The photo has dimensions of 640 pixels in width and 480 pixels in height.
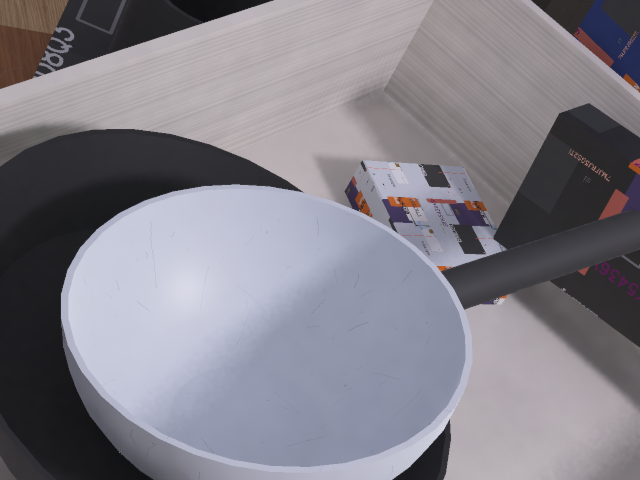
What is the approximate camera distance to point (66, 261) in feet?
2.540

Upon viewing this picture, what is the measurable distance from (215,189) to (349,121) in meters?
0.317

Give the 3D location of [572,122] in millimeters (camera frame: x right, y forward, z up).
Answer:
(142, 944, 66)

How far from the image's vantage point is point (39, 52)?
0.997 meters

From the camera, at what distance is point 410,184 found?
0.996 meters

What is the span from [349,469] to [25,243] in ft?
0.675

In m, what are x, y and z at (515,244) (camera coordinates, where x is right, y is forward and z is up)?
(0.114, 0.982, -0.003)

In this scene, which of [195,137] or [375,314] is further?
[195,137]

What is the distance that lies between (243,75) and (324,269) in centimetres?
18.9

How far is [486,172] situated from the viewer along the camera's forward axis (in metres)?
1.076

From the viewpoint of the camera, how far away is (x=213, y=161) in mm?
812

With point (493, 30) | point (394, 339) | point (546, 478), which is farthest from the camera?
point (493, 30)

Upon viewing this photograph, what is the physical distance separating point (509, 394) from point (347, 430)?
8.52 inches

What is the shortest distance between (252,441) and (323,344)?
0.214 feet

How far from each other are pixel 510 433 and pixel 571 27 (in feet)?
5.715

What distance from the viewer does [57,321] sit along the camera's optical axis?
74.8 cm

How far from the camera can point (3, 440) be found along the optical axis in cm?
65.8

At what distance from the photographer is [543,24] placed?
3.331 ft

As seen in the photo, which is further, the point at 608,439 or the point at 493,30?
the point at 493,30

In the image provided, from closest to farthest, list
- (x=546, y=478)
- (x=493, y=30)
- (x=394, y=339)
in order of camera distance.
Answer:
(x=394, y=339) → (x=546, y=478) → (x=493, y=30)

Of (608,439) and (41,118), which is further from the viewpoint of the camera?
(608,439)

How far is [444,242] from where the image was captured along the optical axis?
0.969m

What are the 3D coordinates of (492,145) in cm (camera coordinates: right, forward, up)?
(11.0, 106.6, 6.0)
